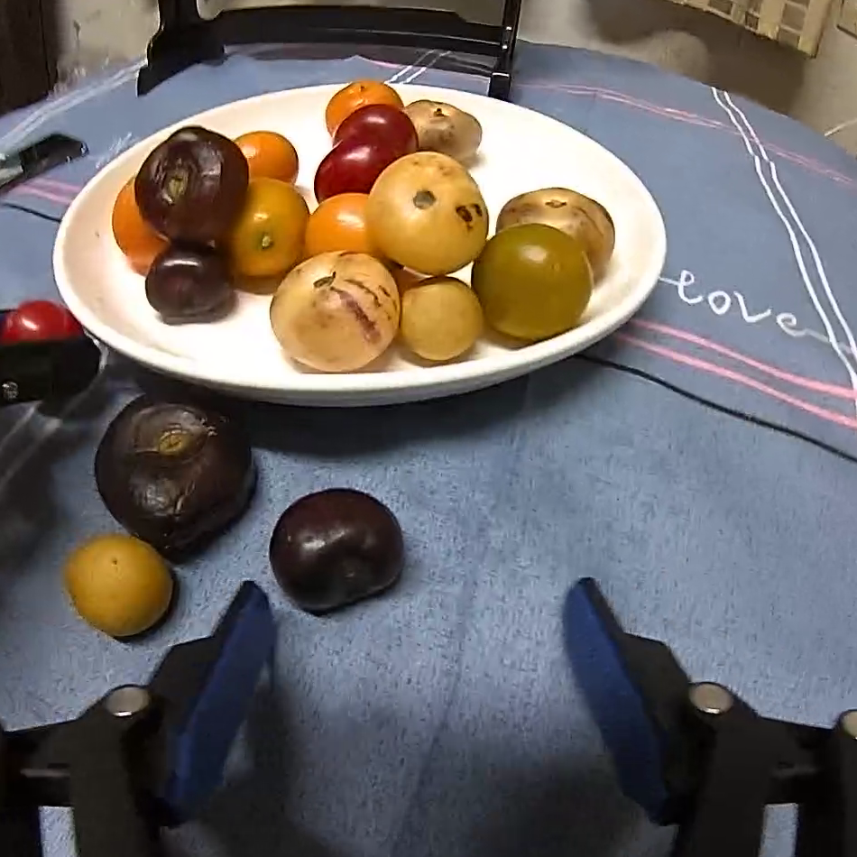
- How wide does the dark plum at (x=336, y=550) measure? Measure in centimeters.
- 3 centimeters.
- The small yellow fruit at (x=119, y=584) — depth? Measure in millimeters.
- 111 millimeters.
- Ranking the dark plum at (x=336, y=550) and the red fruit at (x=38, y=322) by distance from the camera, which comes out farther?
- The red fruit.
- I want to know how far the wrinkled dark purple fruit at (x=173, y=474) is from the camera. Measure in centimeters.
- 13 centimeters.
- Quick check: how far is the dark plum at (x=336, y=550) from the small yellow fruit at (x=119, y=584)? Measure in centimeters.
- 5 centimeters.
